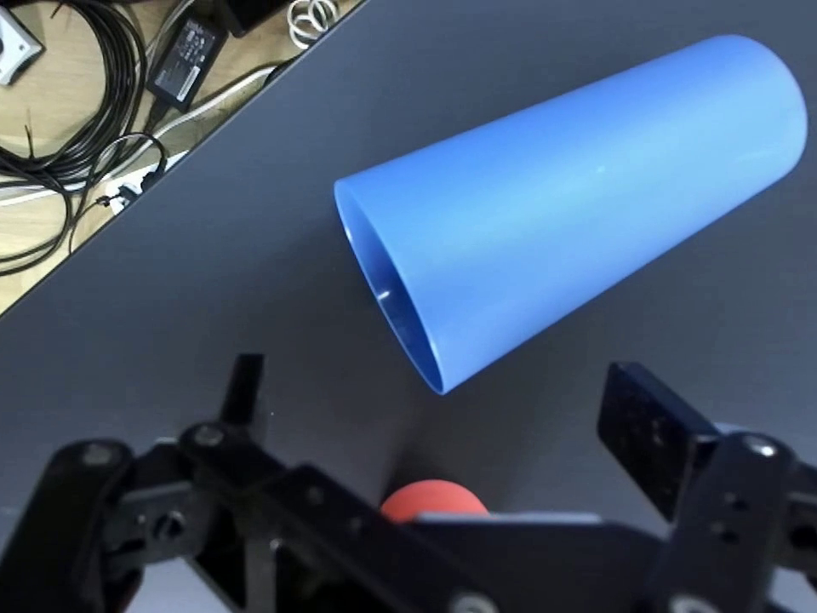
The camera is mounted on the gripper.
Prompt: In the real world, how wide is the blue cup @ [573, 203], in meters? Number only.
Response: 0.070

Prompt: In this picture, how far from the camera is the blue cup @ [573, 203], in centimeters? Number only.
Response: 20.7

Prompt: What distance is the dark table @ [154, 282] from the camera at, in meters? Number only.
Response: 0.278

